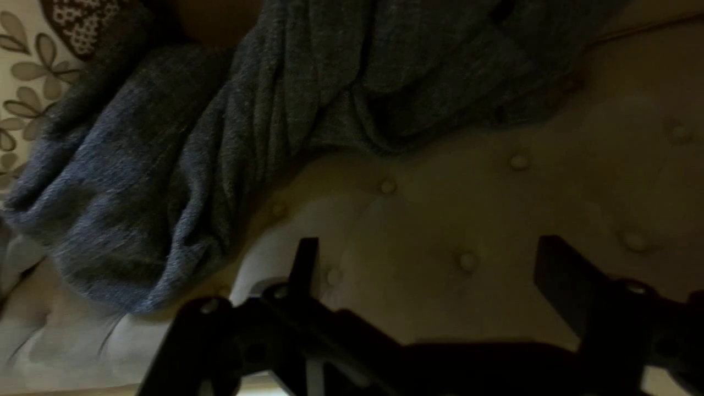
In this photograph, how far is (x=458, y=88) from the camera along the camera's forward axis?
441 millimetres

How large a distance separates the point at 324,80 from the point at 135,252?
10.89 inches

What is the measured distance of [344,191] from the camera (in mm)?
466

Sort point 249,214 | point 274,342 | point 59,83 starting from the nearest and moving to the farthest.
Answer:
point 274,342, point 59,83, point 249,214

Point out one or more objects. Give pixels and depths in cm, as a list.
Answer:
- blanket (138,164): 41.0 cm

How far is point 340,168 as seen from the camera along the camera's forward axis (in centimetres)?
48.5

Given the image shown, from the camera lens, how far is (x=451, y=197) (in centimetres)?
43.5

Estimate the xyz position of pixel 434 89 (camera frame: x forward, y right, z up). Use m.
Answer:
(0.445, 0.088, 0.121)

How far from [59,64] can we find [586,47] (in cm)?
54.3

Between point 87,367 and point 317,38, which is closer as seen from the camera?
point 317,38

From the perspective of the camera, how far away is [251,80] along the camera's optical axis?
41.8 cm

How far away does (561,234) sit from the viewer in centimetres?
39.2

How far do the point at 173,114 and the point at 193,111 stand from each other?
0.021 metres

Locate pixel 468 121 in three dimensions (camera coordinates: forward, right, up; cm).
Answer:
(46.8, 13.3, 9.1)

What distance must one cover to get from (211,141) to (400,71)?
21.3 cm

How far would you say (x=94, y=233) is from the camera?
1.389 ft

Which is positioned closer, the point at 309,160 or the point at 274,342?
the point at 274,342

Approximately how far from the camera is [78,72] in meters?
0.388
